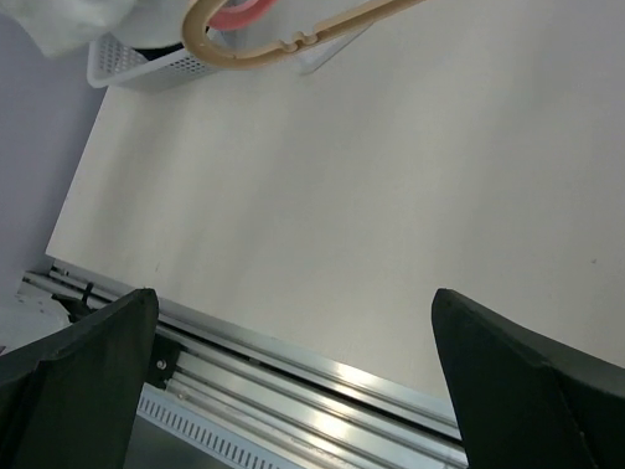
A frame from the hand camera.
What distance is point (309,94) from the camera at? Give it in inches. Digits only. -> 28.4
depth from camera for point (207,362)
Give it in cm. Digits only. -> 67.8
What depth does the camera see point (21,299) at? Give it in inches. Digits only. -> 22.6
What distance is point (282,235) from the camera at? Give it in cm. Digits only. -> 68.0
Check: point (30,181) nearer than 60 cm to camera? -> nope
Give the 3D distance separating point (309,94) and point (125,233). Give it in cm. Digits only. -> 38.3
